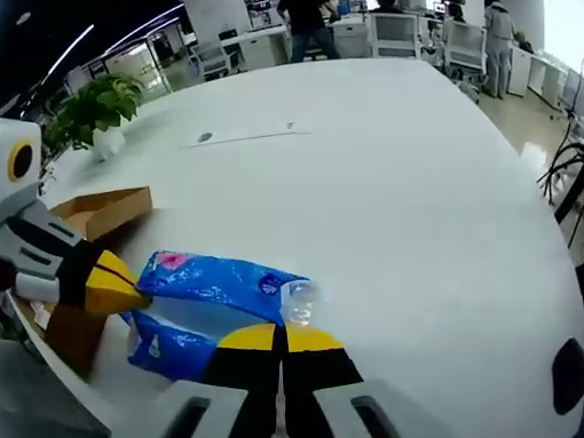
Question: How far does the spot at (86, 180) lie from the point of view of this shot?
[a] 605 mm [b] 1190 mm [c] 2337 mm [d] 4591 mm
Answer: a

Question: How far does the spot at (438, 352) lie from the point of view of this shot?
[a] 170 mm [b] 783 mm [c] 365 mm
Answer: a

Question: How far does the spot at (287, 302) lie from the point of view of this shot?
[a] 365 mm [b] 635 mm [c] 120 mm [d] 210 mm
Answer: c

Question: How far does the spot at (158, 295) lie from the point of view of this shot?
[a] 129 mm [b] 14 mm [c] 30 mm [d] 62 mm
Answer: a

